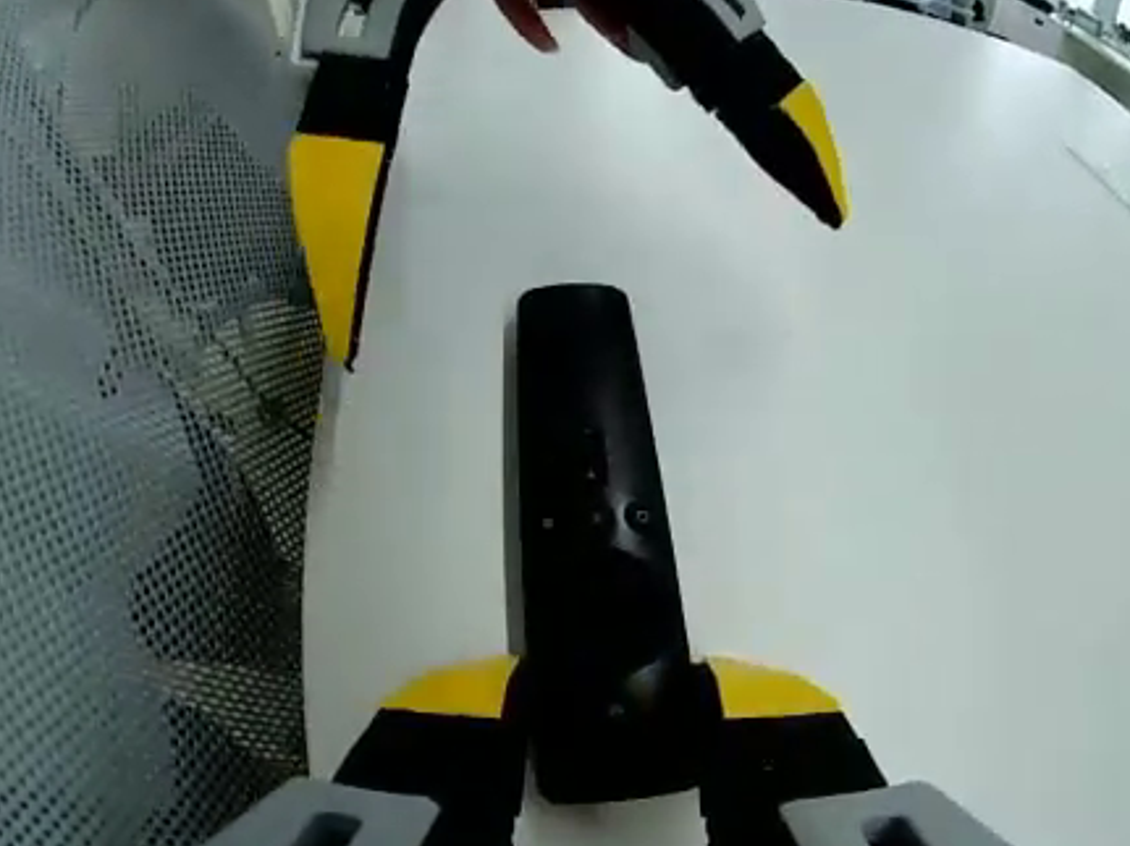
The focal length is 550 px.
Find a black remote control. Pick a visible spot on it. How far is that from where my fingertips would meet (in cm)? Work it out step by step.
Where the fingertips would meet: pixel (658, 641), depth ≈ 12.8 cm
Black remote control: pixel (612, 687), depth ≈ 10.8 cm
Forward = object depth - fingertip depth = 10.8 - 12.8 = -2.0 cm
Right of the fingertips ≈ -1.1 cm
Down from the fingertips ≈ 0.3 cm
Distance = sqrt(forward^2 + right^2 + down^2) = sqrt((-2.0)^2 + (-1.1)^2 + 0.3^2) = 2.3 cm
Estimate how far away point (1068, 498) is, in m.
0.148
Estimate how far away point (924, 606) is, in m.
0.132
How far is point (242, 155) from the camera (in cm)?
19.5
